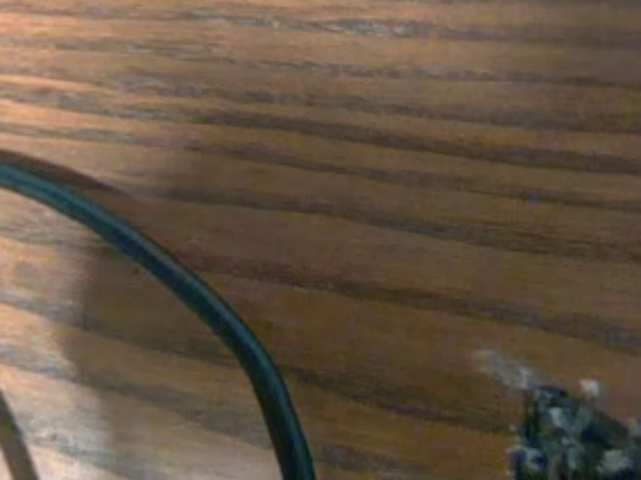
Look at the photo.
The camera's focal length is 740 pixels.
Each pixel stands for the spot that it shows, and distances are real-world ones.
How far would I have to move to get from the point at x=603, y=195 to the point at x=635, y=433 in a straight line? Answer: ~1.4 inches
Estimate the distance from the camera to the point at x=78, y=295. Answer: ~5.2 inches
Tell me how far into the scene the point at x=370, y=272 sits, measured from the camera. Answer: ~5.0 inches
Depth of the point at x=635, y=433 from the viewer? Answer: ~4.8 inches
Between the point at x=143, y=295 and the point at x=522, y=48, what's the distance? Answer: ~3.1 inches
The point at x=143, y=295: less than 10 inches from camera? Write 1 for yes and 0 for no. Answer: 1
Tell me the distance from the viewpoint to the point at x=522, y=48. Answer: ~5.1 inches
